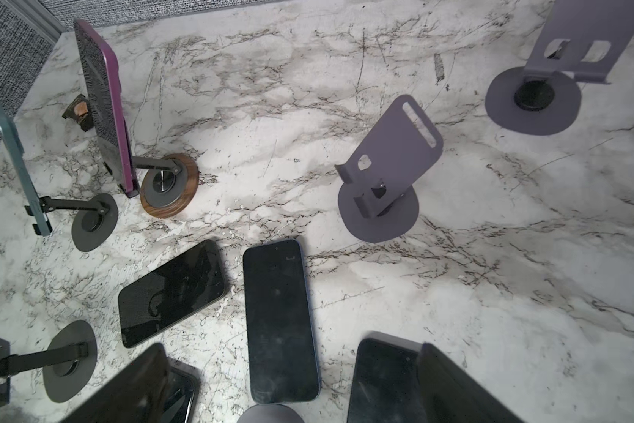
I need to move sideways to line up with the black phone near (282, 356), and the move is 1.4 cm left.
The sideways and vertical offset from the gripper's axis to the purple phone near (100, 68) is 17.6 cm left and 9.6 cm up.
The gap from the gripper tips to the dark stand near (62, 359) is around 36.1 cm.
In the pointing direction, the distance still to close between the jaws and the purple phone near (100, 68) is 19.4 cm.
Measured from the camera, the black phone near (282, 356) is 25.6 cm away.
